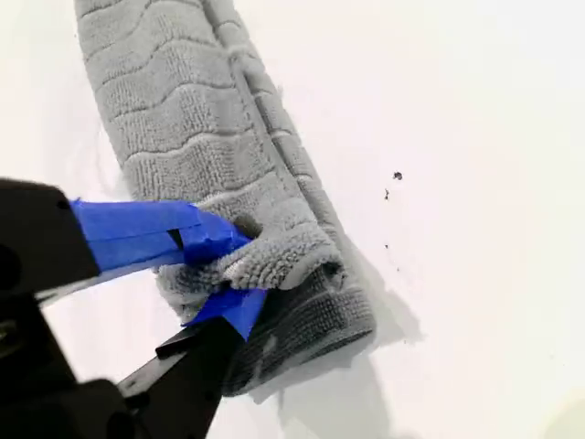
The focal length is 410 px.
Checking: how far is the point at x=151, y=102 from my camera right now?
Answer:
Somewhere near 162 mm.
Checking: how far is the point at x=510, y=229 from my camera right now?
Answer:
Somewhere near 130 mm.
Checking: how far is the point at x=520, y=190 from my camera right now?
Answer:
Somewhere near 128 mm.
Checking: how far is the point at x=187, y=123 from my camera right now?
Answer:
Somewhere near 157 mm.
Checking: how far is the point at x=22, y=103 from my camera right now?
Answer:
Somewhere near 329 mm.
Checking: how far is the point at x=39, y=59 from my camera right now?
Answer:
Somewhere near 318 mm.
